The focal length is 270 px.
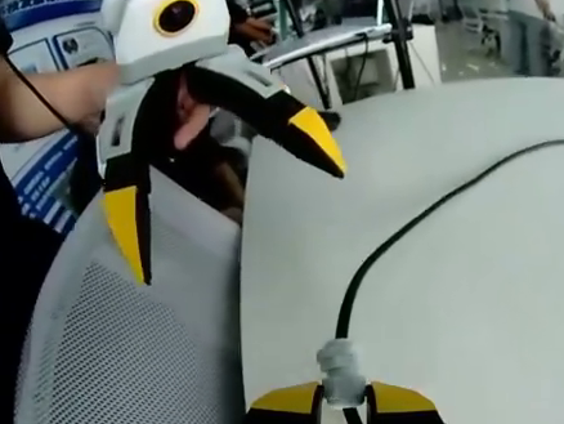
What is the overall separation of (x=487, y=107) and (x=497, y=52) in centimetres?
422.3

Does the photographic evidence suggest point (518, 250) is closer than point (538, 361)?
No

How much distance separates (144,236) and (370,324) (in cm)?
16.8

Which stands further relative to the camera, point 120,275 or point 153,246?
point 153,246

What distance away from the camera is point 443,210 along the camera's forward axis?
0.237 metres

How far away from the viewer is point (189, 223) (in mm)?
299

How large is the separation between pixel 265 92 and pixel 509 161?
0.300 metres

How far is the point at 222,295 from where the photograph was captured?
0.899ft

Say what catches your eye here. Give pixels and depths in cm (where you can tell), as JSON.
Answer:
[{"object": "cable", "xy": [394, 237]}, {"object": "gland", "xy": [343, 369], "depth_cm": 10.0}]

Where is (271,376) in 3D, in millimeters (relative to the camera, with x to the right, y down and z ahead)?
(-13, 127, 186)

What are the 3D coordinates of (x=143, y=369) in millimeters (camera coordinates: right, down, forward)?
(-121, 120, 176)

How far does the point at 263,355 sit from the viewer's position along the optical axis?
20.3 centimetres

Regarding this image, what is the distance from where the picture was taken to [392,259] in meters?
0.221

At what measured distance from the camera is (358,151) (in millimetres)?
371

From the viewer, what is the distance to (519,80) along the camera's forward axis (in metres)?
0.417

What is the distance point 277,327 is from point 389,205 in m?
0.168

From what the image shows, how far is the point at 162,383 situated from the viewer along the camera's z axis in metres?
0.178

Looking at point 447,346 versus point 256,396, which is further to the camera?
point 256,396
